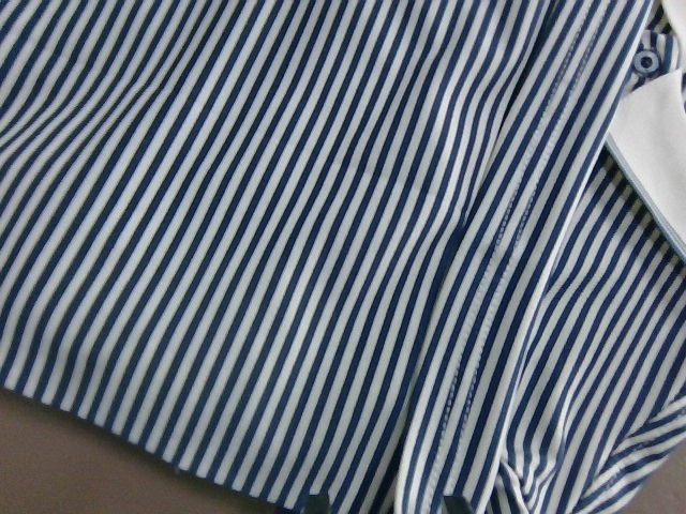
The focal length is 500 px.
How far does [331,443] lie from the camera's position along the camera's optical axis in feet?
0.559

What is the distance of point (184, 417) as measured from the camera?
167 millimetres

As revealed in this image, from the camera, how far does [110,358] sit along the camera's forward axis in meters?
0.163

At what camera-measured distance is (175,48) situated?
182 mm

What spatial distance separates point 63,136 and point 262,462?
13.1cm

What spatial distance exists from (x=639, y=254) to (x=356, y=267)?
4.62 inches

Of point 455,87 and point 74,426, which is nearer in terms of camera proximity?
point 74,426

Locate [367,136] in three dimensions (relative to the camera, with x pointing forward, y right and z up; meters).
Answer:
(0.187, 0.009, 0.045)

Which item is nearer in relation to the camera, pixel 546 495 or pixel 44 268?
pixel 44 268

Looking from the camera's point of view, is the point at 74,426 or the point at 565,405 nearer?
the point at 74,426

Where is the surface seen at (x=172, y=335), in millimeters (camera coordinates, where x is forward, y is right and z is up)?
(167, -58, -27)

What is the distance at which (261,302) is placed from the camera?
0.173 meters

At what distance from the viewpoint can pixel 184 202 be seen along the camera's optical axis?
0.572ft

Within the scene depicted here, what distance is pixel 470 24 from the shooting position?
0.197 meters

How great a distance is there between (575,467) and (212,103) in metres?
0.191

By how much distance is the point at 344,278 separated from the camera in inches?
7.03

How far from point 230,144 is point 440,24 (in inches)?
3.73

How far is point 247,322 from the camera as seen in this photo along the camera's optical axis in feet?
0.563

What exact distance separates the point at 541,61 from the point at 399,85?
6.0 cm

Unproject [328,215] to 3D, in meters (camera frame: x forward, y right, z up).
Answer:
(0.180, -0.006, 0.014)
